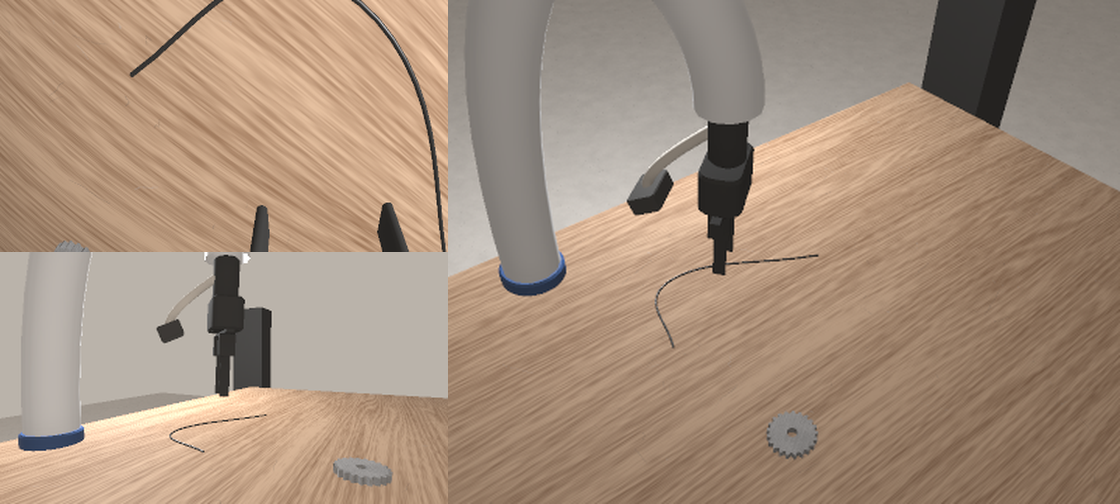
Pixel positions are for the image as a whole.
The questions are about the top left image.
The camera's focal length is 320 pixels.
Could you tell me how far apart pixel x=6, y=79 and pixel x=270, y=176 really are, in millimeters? 207 mm
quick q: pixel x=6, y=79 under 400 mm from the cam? yes
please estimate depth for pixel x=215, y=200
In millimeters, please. 207 mm
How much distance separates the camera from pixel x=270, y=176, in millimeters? 191 mm
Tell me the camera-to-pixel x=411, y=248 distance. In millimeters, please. 194 mm
